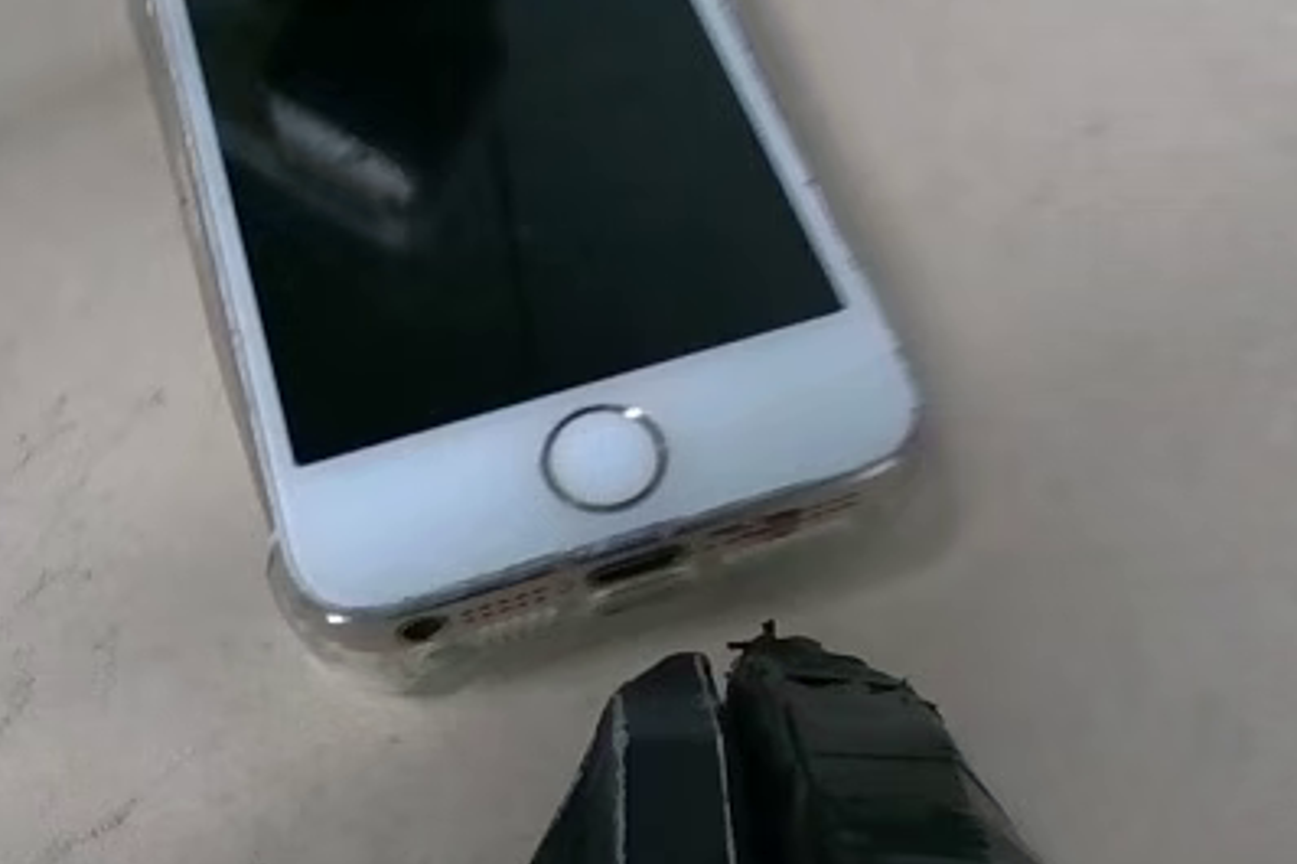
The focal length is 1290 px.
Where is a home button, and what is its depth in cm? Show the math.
Position in the image: (607, 458)
Edge pixels: (542, 458), (666, 458)
Apparent size = 666 − 542 = 124 px
Actual size ≈ 1.0 cm
Depth = focal length × actual size ÷ apparent size = 1290 × 1.0 ÷ 124 = 10.4 cm
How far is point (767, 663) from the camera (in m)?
0.089
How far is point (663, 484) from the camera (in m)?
0.108
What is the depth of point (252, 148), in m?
0.122
